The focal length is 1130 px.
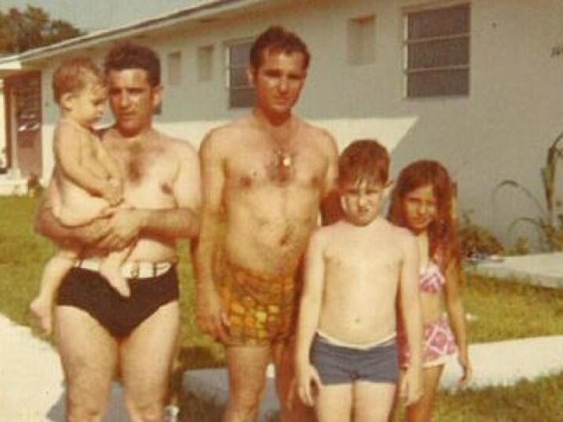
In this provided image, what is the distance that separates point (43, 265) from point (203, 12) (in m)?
7.71

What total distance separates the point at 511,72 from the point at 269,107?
30.5 ft

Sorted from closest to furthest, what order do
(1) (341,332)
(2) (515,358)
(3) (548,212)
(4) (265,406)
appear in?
1. (1) (341,332)
2. (4) (265,406)
3. (2) (515,358)
4. (3) (548,212)

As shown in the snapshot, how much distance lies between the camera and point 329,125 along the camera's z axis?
56.6 ft

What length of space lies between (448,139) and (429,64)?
1.15 m

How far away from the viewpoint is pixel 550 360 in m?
7.54

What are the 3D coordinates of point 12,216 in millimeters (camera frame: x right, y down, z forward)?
(-5167, 112, 21642)

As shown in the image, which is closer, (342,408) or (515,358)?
(342,408)

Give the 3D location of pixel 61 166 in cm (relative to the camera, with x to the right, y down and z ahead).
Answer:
(-80, -16, 412)

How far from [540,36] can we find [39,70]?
2255 cm

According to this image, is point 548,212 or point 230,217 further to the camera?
point 548,212

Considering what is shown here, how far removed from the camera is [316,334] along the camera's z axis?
164 inches

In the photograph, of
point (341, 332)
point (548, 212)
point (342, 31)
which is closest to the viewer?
point (341, 332)

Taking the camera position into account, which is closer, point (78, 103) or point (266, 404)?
point (78, 103)

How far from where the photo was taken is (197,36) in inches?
876

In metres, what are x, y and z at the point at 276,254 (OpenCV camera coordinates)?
(-0.02, 0.17, 4.39)

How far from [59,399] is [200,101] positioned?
1575 cm

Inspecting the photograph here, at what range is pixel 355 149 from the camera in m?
4.13

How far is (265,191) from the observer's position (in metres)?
4.35

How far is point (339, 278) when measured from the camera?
4.11 meters

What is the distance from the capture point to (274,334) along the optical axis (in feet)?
14.4

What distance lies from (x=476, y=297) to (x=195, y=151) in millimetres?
6407

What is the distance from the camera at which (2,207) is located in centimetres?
2446
